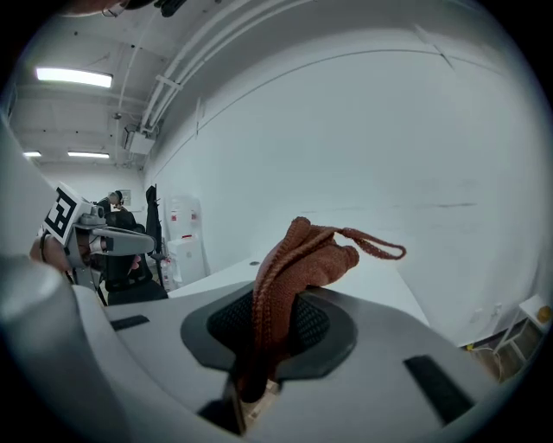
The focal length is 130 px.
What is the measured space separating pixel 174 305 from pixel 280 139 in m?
0.928

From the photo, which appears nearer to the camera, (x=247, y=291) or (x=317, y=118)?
(x=247, y=291)

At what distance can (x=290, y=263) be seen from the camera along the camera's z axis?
0.087 metres

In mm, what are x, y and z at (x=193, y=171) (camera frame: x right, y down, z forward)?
(-978, -552, 1368)

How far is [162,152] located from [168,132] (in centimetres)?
44.3

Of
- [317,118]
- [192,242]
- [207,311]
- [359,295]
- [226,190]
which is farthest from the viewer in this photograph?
[192,242]

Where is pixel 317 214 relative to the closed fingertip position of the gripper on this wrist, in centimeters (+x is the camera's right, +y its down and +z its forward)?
(23.5, -7.4, 59.0)

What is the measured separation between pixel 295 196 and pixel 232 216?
56.4 cm

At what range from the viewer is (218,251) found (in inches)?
46.01

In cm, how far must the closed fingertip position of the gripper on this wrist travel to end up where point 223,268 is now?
122.5

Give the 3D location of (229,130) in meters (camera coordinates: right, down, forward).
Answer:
(-0.425, -0.802, 1.030)

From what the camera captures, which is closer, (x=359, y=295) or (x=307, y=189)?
(x=359, y=295)

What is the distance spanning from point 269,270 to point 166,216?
2.803 meters

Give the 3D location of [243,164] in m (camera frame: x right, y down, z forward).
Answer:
(-0.253, -0.411, 0.956)

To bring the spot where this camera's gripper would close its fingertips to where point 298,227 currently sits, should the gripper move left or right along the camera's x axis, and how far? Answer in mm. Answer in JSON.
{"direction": "right", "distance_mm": 25}

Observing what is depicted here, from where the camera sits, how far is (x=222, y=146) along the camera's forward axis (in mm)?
1080

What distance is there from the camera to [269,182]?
84.5 centimetres

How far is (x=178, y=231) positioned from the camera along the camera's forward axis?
1.170m

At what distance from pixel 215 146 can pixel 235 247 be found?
99.5cm

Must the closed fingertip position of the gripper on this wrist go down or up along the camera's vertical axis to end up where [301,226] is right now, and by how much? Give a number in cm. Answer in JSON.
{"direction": "up", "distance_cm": 4.6}

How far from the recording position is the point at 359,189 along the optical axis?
0.580 m

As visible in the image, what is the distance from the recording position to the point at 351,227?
1.996 ft

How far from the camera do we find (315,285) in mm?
82

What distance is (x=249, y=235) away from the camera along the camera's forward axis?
953 mm

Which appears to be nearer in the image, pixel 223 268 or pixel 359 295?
pixel 359 295

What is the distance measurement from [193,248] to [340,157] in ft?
4.923

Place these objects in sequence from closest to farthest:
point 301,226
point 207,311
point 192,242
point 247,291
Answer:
point 207,311 → point 247,291 → point 301,226 → point 192,242
